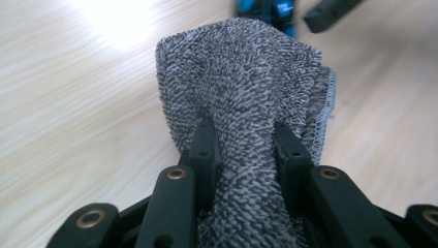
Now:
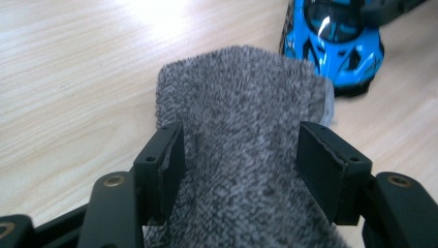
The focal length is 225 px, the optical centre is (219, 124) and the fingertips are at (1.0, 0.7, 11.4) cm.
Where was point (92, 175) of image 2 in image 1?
[64, 210]
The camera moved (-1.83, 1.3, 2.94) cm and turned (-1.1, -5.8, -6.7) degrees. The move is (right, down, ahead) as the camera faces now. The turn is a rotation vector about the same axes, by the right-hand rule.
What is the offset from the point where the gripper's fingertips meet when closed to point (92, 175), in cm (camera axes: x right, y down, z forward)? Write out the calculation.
In image 1: (64, 210)
Lens distortion: small
Without the rotation = (64, 210) rotated by (1.1, 5.8, 6.7) degrees = (88, 184)
Parallax in y = 184 - 175 = 9 px, too small to triangulate
Depth by eye ≈ 13.0 cm
Right of the camera = (x - centre x) × depth / focal length = (92 - 219) × 13.0 / 225 = -7.3 cm
Down from the camera = (y - centre y) × depth / focal length = (175 - 124) × 13.0 / 225 = 2.9 cm
From the fingertips = (right, down, depth) - fingertips = (-7.3, 2.9, 13.0) - (1.0, 0.7, 11.4) = (-8.3, 2.2, 1.6) cm
Would closing now pinch that exact spot? no
